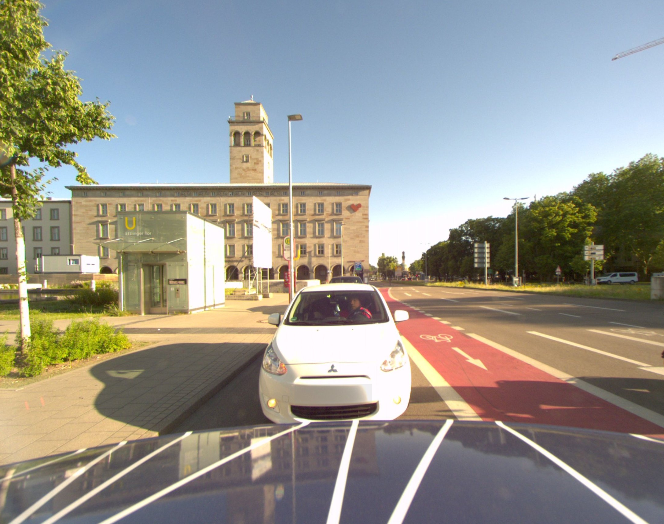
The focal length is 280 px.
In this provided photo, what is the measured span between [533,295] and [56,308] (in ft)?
89.6

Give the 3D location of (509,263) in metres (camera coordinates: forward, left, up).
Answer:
(50.86, -34.34, -0.29)

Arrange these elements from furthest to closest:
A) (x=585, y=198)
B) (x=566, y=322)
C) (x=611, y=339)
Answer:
(x=585, y=198)
(x=566, y=322)
(x=611, y=339)

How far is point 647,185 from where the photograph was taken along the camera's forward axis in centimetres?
4936

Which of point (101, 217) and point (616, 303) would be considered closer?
point (616, 303)

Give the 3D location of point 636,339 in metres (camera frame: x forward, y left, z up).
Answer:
(5.91, -7.31, -1.85)

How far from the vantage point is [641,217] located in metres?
46.0

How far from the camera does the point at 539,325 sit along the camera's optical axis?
8172 mm

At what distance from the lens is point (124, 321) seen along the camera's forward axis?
1112 centimetres

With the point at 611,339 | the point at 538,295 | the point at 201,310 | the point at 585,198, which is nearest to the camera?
the point at 611,339

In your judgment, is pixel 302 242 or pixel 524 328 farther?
pixel 302 242

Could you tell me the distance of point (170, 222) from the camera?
1204cm

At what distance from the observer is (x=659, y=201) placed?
158 feet

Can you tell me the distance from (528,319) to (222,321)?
441 inches

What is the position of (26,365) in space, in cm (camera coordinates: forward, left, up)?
(544, 549, -190)

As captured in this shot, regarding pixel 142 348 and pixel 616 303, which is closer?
pixel 142 348

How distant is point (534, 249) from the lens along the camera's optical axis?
1999 inches

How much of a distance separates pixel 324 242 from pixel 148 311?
45146mm

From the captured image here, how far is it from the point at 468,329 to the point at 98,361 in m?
8.95

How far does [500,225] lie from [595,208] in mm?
20890

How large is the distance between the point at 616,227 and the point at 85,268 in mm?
95402

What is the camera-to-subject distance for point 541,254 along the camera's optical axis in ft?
182

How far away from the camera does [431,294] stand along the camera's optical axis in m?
22.9
